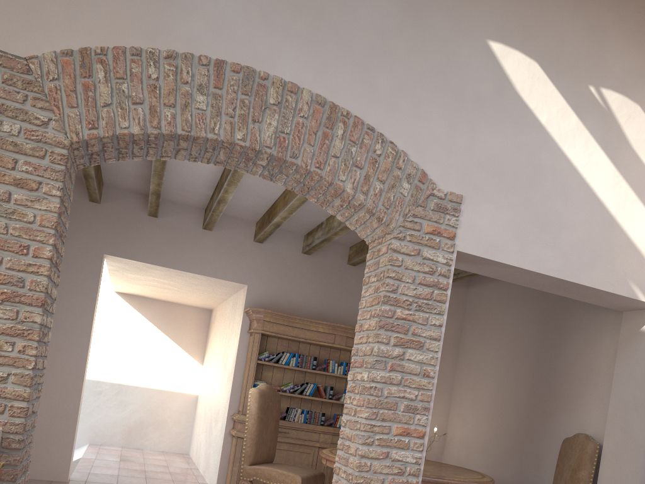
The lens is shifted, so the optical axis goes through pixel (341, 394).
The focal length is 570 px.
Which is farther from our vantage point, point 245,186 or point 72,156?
point 245,186

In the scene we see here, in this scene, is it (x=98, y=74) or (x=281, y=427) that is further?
(x=281, y=427)

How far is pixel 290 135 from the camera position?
3174mm

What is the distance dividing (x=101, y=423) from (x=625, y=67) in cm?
750

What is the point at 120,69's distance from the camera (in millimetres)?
2855

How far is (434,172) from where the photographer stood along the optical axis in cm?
350

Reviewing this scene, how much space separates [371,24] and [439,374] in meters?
4.16

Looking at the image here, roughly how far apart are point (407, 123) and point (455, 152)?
35 cm

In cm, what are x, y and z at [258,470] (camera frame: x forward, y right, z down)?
(476, -69, 63)

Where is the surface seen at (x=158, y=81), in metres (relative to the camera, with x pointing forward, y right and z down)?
(2.93, -0.94, -1.60)

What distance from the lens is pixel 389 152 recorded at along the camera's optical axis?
337 centimetres

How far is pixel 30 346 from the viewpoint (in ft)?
9.12

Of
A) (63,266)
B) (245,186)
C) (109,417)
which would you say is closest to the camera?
(245,186)

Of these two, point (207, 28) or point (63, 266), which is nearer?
point (207, 28)

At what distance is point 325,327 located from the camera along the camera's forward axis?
6.00 m

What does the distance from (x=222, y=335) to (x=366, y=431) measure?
14.0ft

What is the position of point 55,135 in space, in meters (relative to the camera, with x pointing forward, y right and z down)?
(2.77, -1.39, -1.26)

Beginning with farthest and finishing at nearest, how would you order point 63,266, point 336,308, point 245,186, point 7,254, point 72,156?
point 336,308, point 63,266, point 245,186, point 72,156, point 7,254

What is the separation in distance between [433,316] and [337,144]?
1.15 meters

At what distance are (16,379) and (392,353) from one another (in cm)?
201

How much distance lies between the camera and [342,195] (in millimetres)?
3368

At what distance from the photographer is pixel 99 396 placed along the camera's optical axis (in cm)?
829

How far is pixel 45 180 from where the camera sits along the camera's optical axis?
2.77 metres
